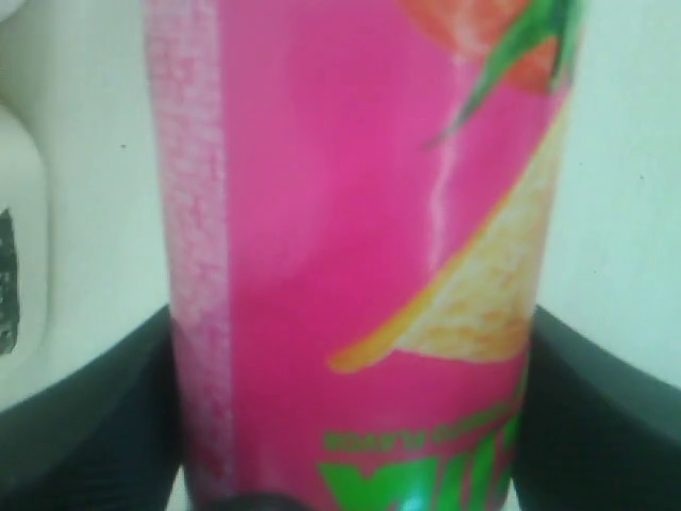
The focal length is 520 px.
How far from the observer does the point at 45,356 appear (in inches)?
12.13

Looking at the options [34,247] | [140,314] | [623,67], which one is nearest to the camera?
[623,67]

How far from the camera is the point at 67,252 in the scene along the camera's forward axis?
0.950 feet

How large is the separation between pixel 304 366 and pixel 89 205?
24.1 centimetres

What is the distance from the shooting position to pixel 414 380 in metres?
0.08

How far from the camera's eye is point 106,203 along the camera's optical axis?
0.28 m

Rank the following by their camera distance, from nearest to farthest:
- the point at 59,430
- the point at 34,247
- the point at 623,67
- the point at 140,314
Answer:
the point at 59,430 < the point at 623,67 < the point at 34,247 < the point at 140,314

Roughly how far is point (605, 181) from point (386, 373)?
194 mm

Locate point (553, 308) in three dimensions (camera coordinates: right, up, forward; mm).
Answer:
(101, -36, 247)

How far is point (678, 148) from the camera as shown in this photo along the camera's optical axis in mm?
223

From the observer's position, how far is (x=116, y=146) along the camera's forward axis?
269mm

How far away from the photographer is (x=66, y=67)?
0.26m

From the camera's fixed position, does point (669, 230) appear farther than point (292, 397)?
Yes

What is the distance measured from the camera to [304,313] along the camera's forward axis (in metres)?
0.08

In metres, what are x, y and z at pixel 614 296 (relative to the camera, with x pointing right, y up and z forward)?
(0.126, -0.030, 0.242)

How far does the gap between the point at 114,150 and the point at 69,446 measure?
229 mm

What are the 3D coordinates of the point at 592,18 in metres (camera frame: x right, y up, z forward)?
(0.104, 0.088, 0.218)

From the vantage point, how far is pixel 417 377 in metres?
0.08

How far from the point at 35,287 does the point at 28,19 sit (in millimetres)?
132

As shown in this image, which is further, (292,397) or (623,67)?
(623,67)

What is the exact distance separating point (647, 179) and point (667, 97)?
0.03 meters

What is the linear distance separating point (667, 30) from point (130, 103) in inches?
9.53

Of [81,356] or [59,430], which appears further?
[81,356]
